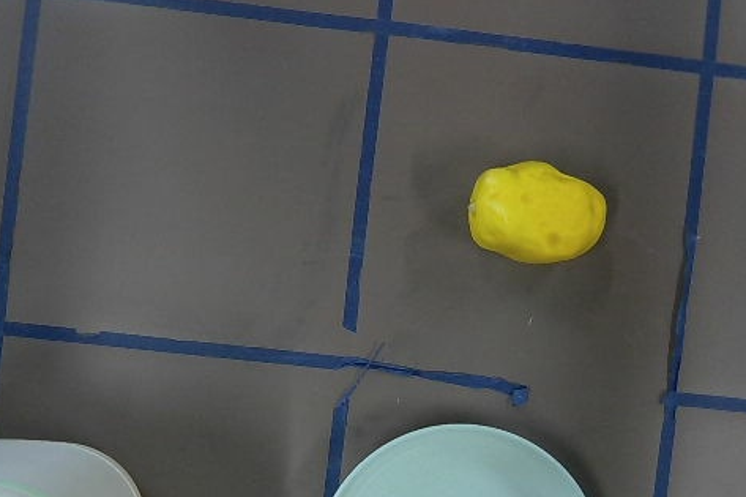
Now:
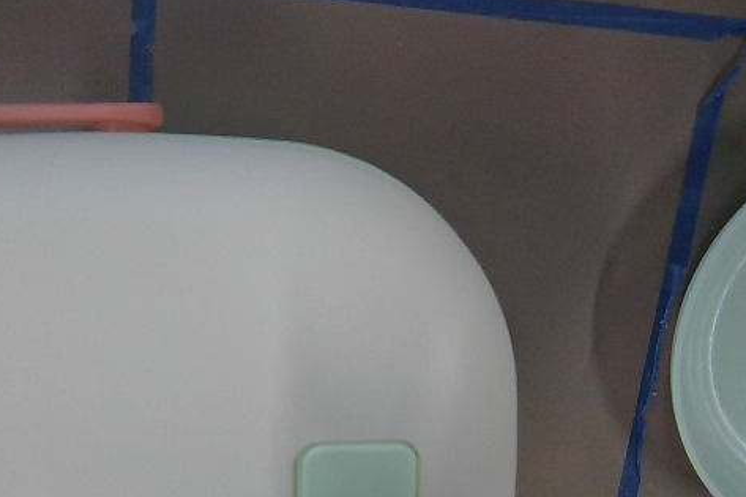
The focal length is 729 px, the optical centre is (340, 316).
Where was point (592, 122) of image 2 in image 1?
[268, 417]
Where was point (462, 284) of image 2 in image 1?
out of view
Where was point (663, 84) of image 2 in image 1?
[310, 395]
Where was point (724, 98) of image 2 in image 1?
[349, 403]
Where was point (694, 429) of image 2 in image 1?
out of view
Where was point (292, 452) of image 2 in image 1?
out of view
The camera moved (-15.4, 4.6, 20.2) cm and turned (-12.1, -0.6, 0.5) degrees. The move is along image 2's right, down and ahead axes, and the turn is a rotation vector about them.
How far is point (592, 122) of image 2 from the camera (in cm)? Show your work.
Same point in image 1: (268, 417)
Lens distortion: small
Without the rotation = (268, 417) rotated by (12.1, 0.6, -0.5) degrees = (276, 263)
Parallax in x = 276 - 592 = -316 px
Pixels from centre = 276 - 340 = -64 px
Depth = (focal length * move right - pixels from centre * move ahead) / parallax = (729 * (-15.4) - (-64) * 20.2) / (-316) = (-11226.6 - (-1292.8)) / (-316) = -9933.8 / (-316) = 31.4 cm
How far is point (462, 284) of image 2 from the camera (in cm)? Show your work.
Same point in image 1: out of view, so can't triangulate
Depth ≈ 15.4 cm
